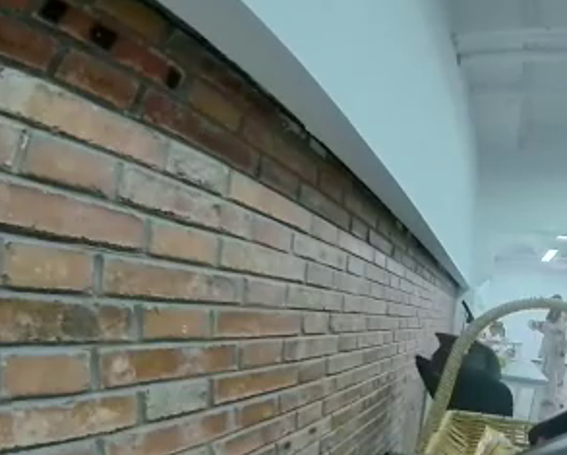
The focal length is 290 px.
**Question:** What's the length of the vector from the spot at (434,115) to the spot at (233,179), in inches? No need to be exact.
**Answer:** About 40 inches

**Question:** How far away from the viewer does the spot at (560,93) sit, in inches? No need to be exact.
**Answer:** About 73 inches

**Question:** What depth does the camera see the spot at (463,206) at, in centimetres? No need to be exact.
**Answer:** About 189 centimetres

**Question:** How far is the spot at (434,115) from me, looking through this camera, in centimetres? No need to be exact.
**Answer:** About 116 centimetres

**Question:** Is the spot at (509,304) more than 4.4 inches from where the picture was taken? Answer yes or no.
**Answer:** Yes

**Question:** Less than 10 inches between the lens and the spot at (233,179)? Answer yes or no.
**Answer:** No

